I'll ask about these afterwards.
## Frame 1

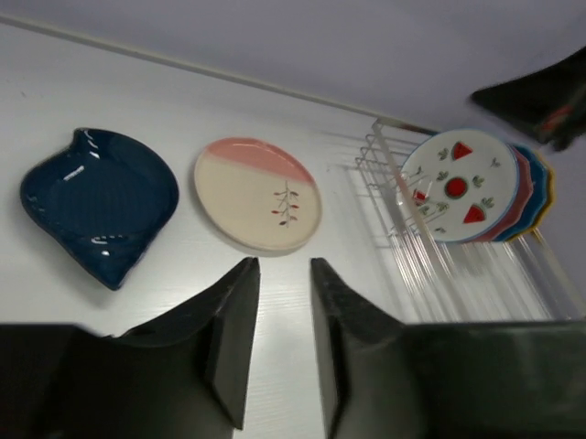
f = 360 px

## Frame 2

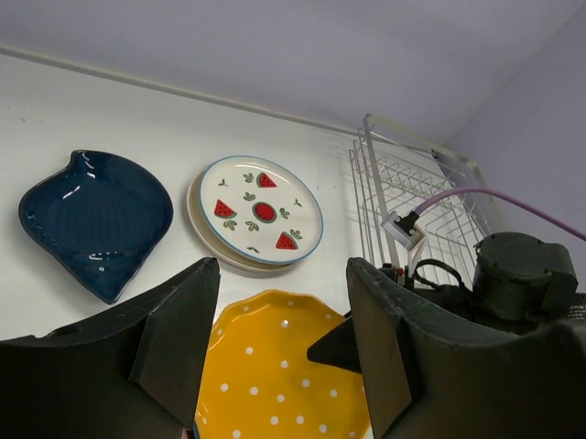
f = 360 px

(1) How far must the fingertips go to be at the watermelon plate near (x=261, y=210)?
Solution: Around 41.1 centimetres, I'd say.
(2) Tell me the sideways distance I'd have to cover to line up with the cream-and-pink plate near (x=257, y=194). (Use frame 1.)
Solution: Estimate: 4.9 centimetres left.
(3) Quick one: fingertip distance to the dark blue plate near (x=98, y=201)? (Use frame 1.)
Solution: I'd put it at 33.7 centimetres.
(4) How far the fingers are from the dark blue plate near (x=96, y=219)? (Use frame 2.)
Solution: The fingertips are 35.2 centimetres from the dark blue plate near (x=96, y=219).
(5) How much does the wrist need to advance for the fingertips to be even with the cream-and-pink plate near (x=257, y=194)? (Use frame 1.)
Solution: Around 29.1 centimetres forward.
